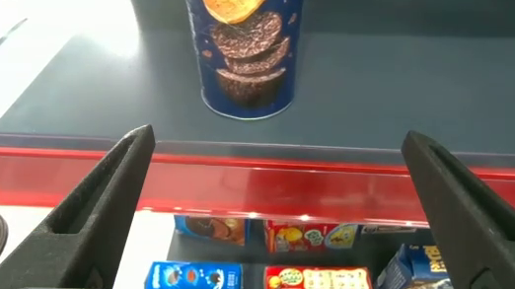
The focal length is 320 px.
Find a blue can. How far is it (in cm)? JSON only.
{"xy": [245, 7], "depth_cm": 16.1}
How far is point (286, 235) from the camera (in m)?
0.543
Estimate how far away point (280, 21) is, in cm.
16.8
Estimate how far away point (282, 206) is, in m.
0.206
